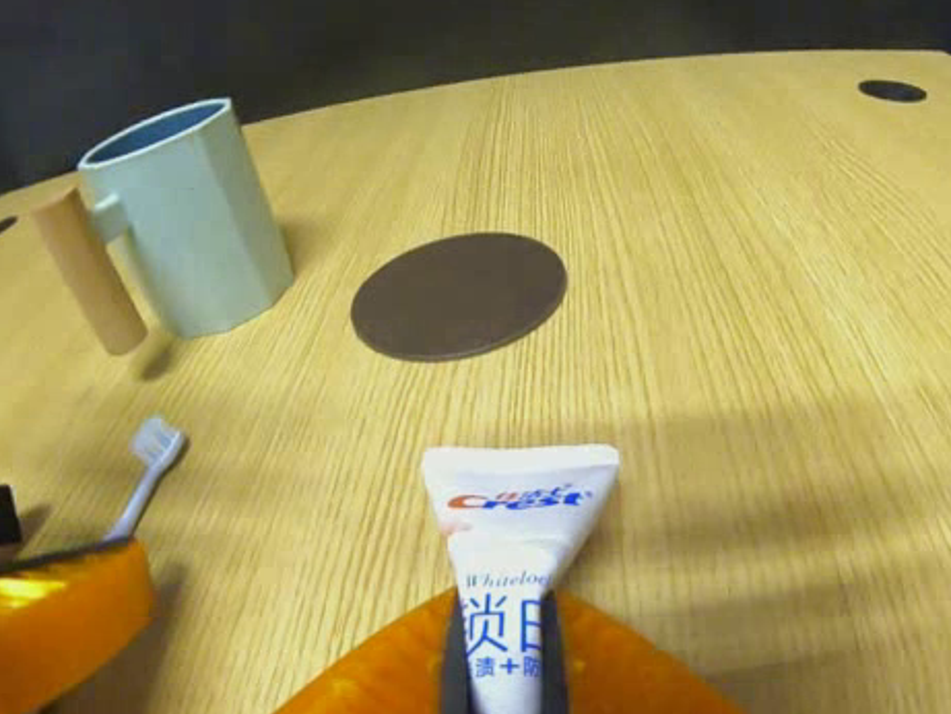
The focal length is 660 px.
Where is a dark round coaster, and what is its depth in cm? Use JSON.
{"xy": [458, 296], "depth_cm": 27.0}
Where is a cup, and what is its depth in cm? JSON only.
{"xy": [166, 192], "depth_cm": 23.2}
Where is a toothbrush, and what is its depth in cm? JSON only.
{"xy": [155, 440], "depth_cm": 20.6}
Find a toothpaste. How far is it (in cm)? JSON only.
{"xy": [514, 496], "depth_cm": 16.6}
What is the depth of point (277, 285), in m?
0.290
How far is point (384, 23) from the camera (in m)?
0.528
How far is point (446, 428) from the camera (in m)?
0.209
